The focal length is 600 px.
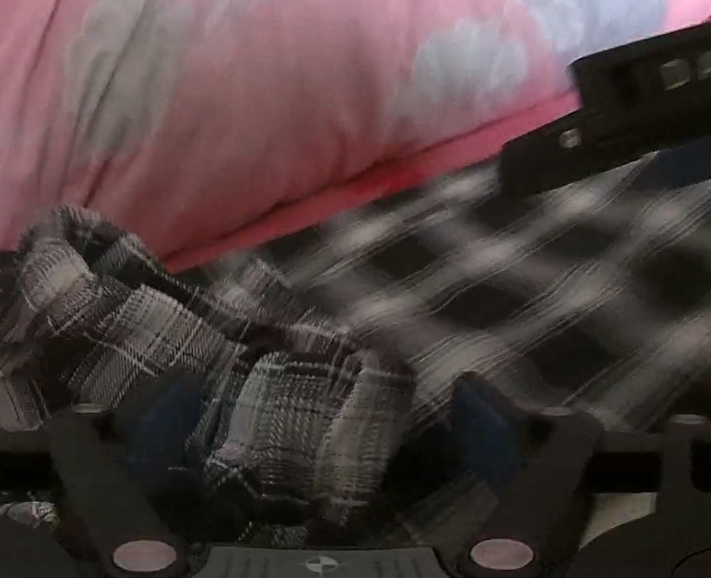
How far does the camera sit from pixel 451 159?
0.402m

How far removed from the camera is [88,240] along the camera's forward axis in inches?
7.33

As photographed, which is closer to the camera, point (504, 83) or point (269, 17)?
point (269, 17)

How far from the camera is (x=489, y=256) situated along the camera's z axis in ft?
0.897

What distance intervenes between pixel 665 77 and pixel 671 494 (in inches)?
4.01

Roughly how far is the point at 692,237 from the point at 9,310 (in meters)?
0.268

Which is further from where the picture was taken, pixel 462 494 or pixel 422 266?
pixel 422 266

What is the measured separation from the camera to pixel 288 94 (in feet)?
1.092

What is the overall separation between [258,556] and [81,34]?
0.310 metres

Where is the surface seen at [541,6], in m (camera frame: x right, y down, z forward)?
(0.133, -0.194, 0.379)

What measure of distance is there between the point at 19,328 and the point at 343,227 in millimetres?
183

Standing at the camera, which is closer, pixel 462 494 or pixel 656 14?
pixel 462 494

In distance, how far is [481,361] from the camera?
20.8 centimetres

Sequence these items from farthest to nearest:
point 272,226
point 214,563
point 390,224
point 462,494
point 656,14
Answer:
1. point 656,14
2. point 272,226
3. point 390,224
4. point 462,494
5. point 214,563

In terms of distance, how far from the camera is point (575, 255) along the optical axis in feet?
0.839

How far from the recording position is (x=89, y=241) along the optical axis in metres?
0.187

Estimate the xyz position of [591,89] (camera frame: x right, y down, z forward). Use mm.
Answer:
(60, -49, 140)

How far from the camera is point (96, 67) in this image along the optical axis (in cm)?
29.1

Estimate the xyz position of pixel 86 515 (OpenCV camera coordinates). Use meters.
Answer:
(-0.034, 0.030, 0.070)

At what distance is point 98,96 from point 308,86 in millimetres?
119

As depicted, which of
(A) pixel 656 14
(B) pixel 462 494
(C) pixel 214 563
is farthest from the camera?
(A) pixel 656 14

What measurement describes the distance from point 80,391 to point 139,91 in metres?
0.191

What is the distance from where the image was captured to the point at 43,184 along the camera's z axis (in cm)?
30.9
